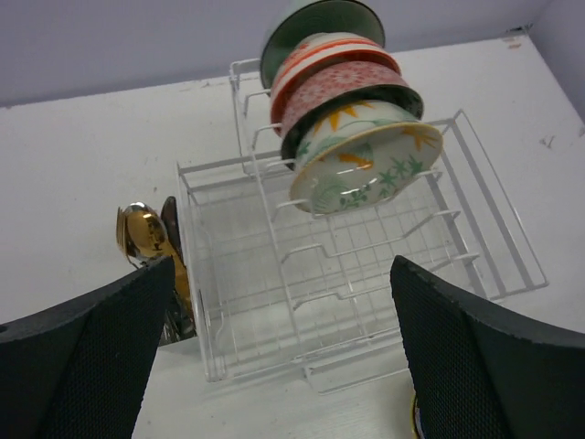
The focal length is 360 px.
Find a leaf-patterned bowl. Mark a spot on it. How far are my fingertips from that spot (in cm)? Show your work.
Where the fingertips would meet: at (278, 281), depth ≈ 14.8 cm
Leaf-patterned bowl: at (368, 148), depth ≈ 32.1 cm
Forward = object depth − fingertip depth = 32.1 − 14.8 = 17.3 cm
Right of the fingertips ≈ 7.2 cm
Down from the fingertips ≈ -9.1 cm
Distance = √(forward² + right² + down²) = √(17.3² + 7.2² + (-9.1)²) = 20.8 cm
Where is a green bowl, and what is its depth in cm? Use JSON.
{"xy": [303, 18], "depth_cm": 27.3}
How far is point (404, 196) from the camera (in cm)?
59.1
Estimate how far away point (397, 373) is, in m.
0.49
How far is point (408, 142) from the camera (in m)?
0.29
